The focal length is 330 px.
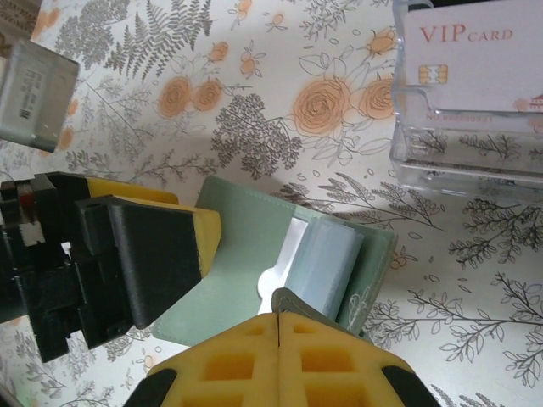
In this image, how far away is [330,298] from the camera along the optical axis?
0.15m

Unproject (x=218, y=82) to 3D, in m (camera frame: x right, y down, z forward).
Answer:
(-0.046, -0.100, 0.274)

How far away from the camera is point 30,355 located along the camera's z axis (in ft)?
1.10

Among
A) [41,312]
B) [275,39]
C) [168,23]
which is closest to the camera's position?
[41,312]

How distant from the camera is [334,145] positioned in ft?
0.69

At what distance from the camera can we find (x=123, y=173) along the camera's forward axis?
1.034 feet

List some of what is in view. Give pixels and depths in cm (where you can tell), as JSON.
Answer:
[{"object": "clear stand", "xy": [458, 165]}, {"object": "open card holder", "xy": [245, 229], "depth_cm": 18.9}, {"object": "credit card", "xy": [484, 76], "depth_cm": 13.1}, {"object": "floral bench", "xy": [281, 76], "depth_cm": 24.3}]

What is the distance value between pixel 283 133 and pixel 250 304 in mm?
117

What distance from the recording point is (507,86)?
0.13 meters

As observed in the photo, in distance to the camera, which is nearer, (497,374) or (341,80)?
(497,374)

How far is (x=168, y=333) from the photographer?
0.21 meters

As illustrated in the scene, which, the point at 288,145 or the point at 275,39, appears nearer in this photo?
the point at 288,145

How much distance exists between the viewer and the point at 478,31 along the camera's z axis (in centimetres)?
12.0

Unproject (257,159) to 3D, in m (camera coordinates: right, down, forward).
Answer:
(-0.012, -0.031, 0.239)

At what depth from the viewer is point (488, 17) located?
11.5 centimetres

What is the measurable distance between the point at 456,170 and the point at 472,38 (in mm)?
63

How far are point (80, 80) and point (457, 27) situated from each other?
0.41m

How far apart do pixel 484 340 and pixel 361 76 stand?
162 millimetres
